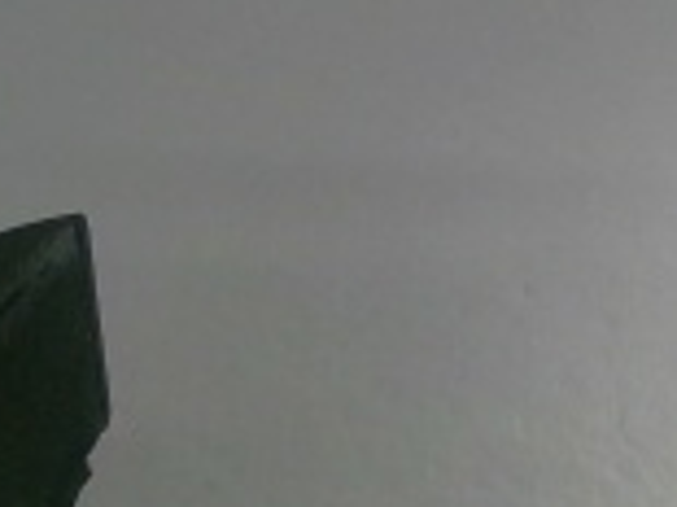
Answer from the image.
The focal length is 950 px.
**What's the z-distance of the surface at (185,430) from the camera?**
0.157 m.

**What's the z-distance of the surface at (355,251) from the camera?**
0.179 m.

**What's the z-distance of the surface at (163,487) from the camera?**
0.151 m.

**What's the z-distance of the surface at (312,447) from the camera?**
0.156 m.

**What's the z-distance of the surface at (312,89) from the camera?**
0.203 m.

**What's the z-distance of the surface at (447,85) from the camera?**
0.205 m.

